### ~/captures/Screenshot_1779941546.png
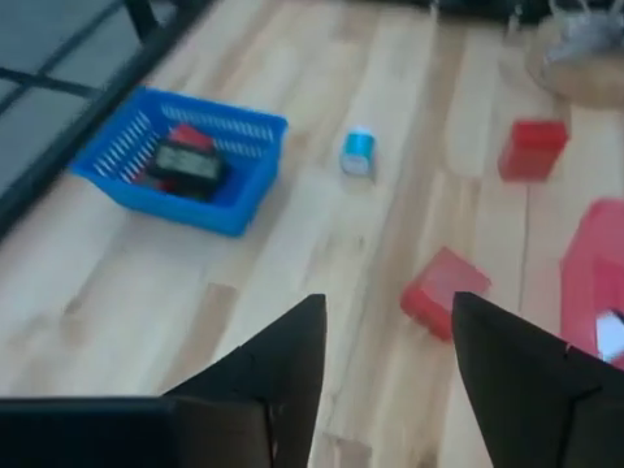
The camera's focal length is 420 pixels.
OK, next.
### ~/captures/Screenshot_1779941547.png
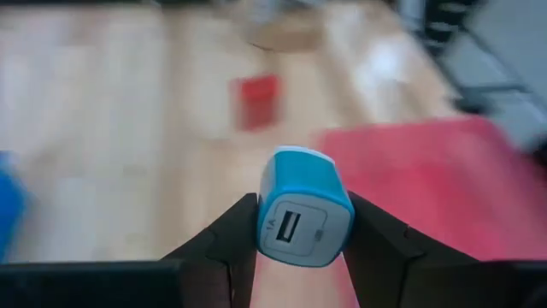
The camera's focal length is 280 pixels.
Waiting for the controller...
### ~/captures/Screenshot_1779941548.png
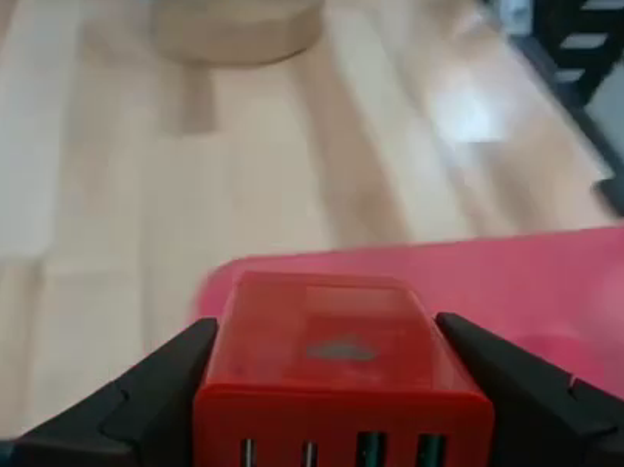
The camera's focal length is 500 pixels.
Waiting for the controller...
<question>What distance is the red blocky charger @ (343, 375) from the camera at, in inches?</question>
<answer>about 2.9 inches</answer>
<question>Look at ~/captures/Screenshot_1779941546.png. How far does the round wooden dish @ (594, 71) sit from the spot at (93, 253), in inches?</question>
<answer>about 21.2 inches</answer>
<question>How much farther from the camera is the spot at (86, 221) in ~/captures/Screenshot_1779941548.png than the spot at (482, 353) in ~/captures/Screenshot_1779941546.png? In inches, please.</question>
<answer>6.1 inches</answer>
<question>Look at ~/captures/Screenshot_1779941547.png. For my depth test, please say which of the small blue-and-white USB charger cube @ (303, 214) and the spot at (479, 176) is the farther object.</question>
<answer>the spot at (479, 176)</answer>
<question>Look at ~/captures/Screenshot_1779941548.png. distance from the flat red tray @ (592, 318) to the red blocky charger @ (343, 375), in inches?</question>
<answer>about 7.6 inches</answer>
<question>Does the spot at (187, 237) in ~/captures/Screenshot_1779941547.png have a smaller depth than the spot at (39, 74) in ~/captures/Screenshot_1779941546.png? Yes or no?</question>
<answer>yes</answer>
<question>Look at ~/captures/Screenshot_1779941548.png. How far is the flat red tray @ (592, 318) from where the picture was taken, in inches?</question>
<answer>about 8.9 inches</answer>
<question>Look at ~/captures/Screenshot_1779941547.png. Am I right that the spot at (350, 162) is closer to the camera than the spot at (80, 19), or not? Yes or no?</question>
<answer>yes</answer>
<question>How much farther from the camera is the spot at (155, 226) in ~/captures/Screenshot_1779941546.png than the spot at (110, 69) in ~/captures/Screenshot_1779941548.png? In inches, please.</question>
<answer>2.9 inches</answer>
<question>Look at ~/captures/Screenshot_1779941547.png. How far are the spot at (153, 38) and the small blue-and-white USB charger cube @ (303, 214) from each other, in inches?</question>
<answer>about 17.0 inches</answer>
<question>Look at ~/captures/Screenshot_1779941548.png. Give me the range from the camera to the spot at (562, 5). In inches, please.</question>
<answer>about 20.8 inches</answer>
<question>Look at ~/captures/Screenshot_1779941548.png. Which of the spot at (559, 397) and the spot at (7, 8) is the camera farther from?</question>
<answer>the spot at (7, 8)</answer>
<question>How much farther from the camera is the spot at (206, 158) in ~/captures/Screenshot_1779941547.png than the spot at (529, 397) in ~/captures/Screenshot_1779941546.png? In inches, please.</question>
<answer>9.3 inches</answer>
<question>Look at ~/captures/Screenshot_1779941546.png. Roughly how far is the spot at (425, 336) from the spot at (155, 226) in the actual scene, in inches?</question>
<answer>about 10.0 inches</answer>
